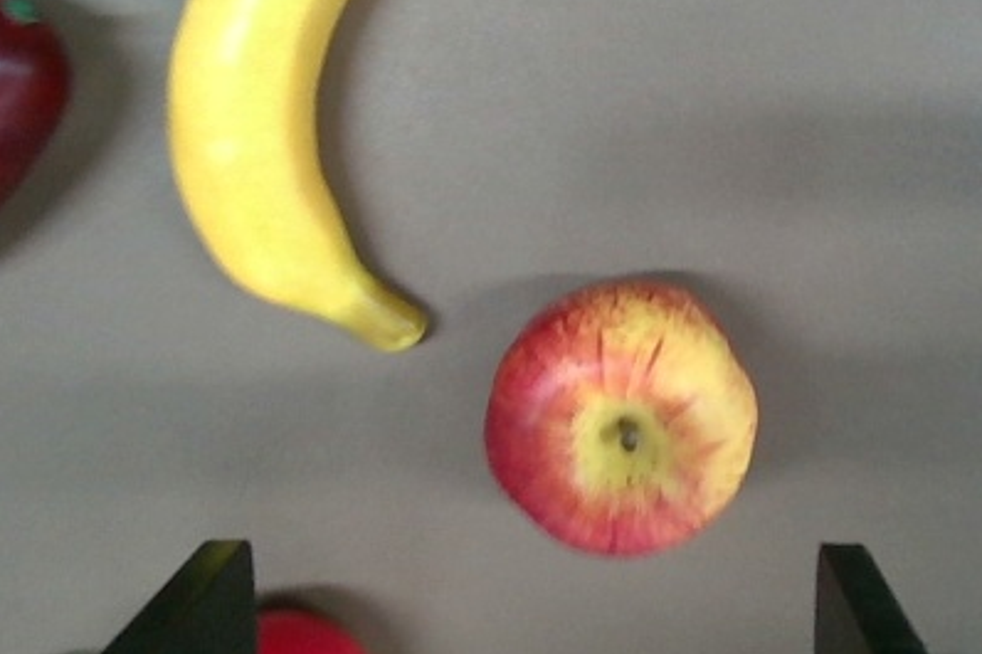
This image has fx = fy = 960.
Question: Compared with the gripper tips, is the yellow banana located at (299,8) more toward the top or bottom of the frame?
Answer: Top

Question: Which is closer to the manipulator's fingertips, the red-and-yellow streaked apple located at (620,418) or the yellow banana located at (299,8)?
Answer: The red-and-yellow streaked apple

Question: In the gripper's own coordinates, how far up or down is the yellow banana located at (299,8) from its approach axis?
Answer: 4.5 inches up

